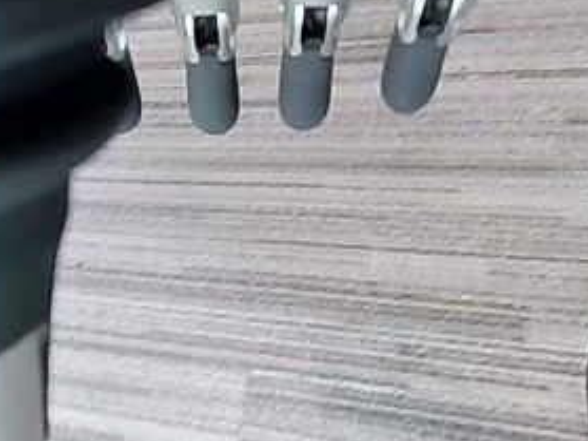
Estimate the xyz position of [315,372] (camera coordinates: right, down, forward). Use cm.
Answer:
(1.9, 14.5, 64.0)

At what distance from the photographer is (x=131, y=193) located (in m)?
0.730

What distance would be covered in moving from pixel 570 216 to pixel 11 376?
62.8 cm

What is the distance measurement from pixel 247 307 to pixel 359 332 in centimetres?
11.1

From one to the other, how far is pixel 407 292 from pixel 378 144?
5.91 inches

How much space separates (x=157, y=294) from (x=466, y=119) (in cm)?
35.1

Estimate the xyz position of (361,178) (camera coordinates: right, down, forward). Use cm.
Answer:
(6.4, -4.1, 68.1)

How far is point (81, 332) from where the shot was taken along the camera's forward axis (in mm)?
696

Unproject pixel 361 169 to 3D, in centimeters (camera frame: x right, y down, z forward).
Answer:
(6.4, -4.9, 68.3)

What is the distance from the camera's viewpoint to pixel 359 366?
2.079ft

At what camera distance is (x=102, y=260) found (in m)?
0.714

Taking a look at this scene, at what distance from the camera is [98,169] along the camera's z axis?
2.456 ft

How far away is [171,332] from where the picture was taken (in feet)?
2.215

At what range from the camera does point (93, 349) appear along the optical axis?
68.8 centimetres

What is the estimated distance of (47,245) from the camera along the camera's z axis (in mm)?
66

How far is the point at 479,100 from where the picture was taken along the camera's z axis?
67.9cm

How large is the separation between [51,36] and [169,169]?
27.05 inches

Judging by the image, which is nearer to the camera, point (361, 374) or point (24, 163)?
point (24, 163)

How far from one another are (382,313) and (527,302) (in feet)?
0.399
